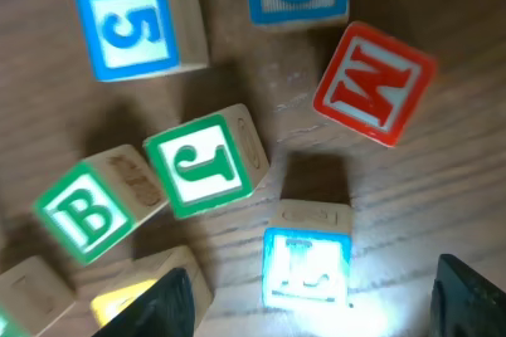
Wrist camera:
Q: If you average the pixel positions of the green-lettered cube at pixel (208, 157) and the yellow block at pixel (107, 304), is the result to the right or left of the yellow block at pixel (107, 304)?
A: Right
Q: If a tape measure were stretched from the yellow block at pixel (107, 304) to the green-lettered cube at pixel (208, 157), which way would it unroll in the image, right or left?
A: Right
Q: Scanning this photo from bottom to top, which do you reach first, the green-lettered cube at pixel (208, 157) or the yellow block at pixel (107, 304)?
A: The yellow block
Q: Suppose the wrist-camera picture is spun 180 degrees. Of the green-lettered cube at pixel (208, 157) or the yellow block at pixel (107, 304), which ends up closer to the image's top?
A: The yellow block
